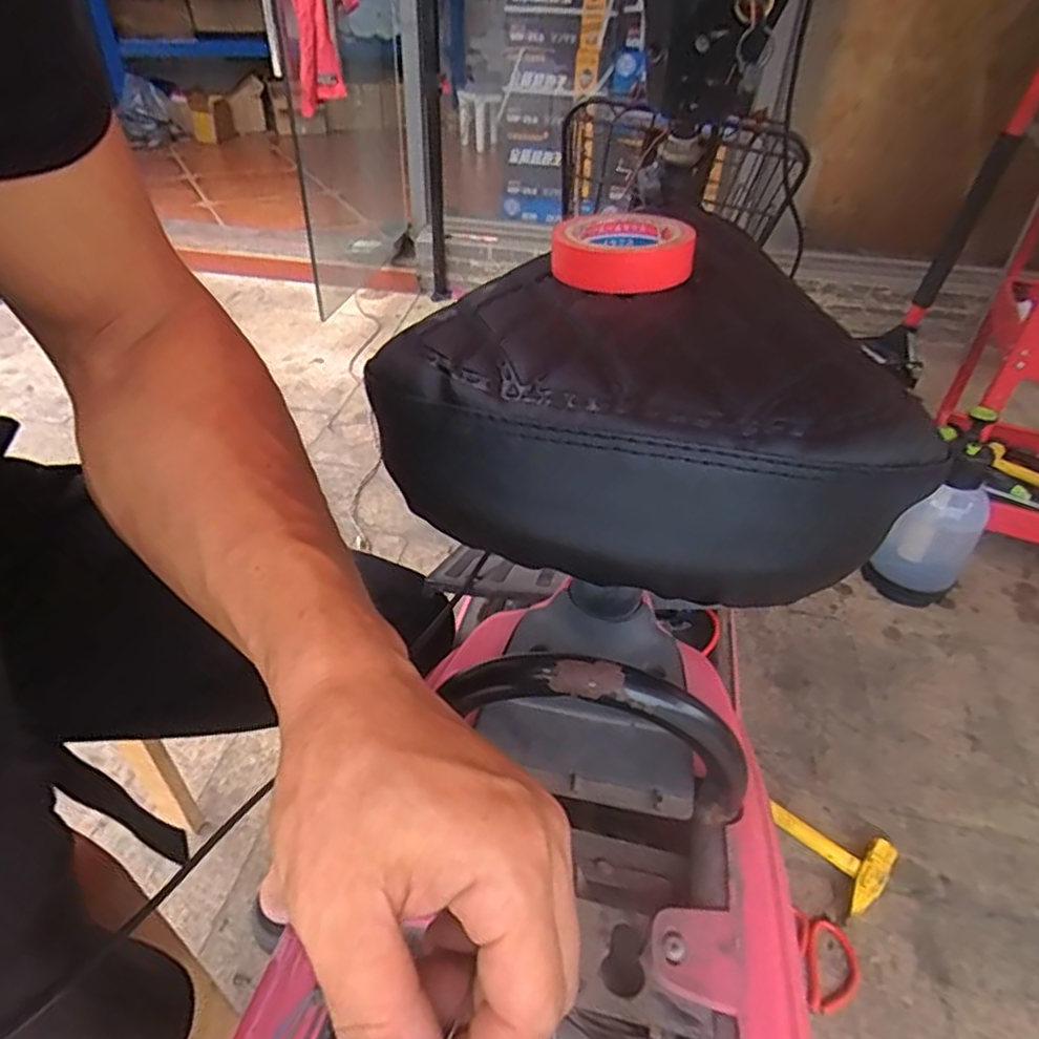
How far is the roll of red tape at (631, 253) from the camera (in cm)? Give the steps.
Endpoints: (550, 251), (694, 255)
Actual size ≈ 5.8 cm
Size in pixels = √((694 − 550)² + (255 − 251)²) = 144 px
Focal length ≈ 670 px
Depth = focal length × actual size / size in pixels = 670 × 5.8 / 144 = 27.0 cm
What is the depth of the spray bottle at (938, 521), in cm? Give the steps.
Endpoints: (996, 416), (879, 593)
Actual size ≈ 36.4 cm
Size in pixels = √((996 − 879)² + (593 − 416)²) = 212 px
Depth = focal length × actual size / size in pixels = 670 × 36.4 / 212 = 115.0 cm
